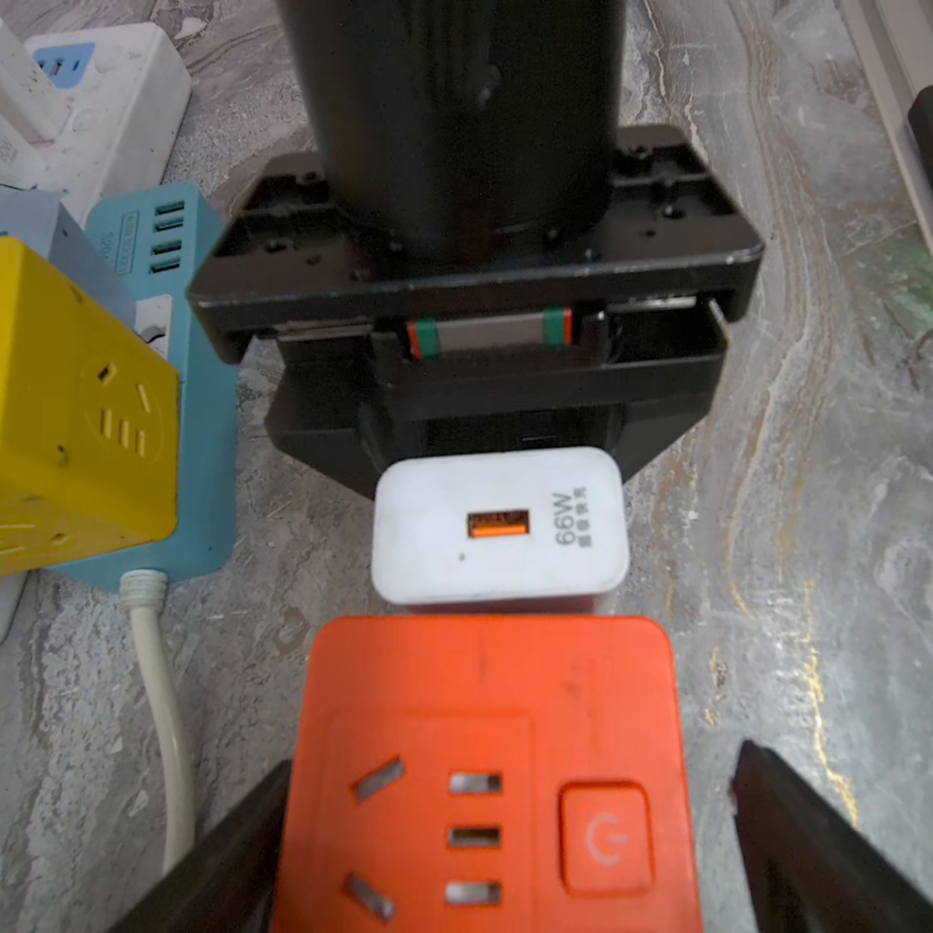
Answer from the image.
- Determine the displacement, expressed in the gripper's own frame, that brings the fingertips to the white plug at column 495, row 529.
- Left: 0.6 cm, then up: 3.6 cm, then forward: 2.0 cm
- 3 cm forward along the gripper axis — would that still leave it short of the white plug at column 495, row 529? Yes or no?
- No
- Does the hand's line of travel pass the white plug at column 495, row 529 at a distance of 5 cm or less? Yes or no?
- Yes
